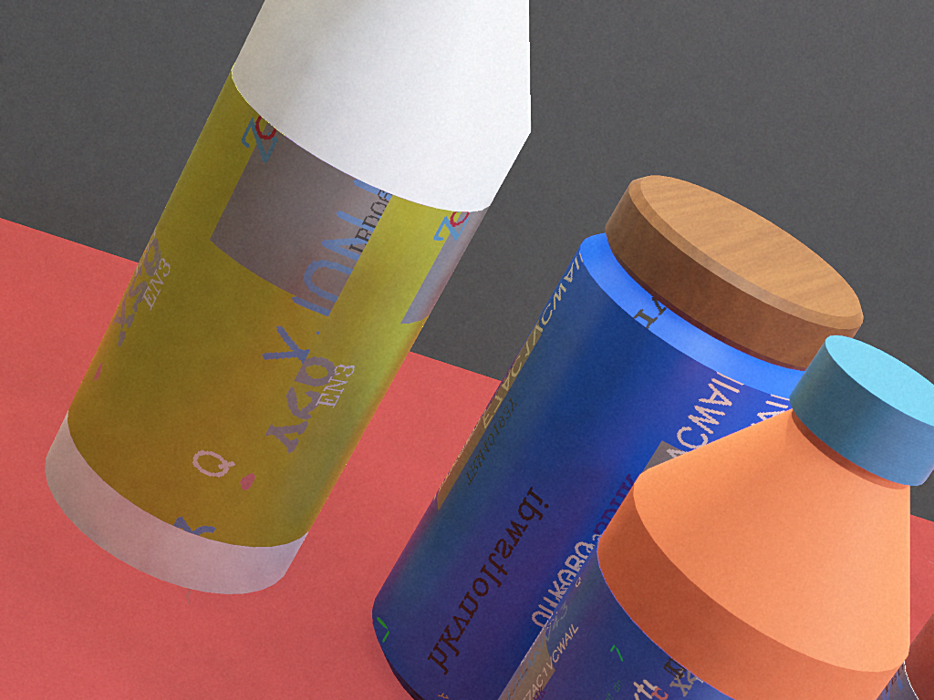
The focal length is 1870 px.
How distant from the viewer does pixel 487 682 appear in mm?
440

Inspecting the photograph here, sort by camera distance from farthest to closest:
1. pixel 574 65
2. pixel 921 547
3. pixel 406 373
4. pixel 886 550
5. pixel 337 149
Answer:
pixel 574 65, pixel 921 547, pixel 406 373, pixel 337 149, pixel 886 550

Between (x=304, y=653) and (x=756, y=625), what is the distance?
147mm

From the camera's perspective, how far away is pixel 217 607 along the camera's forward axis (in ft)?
1.472

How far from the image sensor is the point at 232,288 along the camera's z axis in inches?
16.50

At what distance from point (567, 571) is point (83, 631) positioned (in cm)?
11.0

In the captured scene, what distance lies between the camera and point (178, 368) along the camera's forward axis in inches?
16.87

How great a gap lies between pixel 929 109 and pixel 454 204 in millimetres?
632

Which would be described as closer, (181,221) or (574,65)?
(181,221)

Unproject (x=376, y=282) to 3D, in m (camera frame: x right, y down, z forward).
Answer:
(-0.020, -0.015, 0.419)

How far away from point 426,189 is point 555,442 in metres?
0.064

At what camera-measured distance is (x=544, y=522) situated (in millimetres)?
426

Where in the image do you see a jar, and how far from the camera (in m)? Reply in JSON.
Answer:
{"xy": [600, 412], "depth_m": 0.415}

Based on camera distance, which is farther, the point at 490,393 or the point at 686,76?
the point at 686,76

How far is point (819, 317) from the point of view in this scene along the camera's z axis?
40.8 cm

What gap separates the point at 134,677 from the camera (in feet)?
1.345

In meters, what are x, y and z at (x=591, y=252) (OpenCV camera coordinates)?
(0.029, -0.022, 0.428)

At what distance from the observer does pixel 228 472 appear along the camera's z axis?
436mm
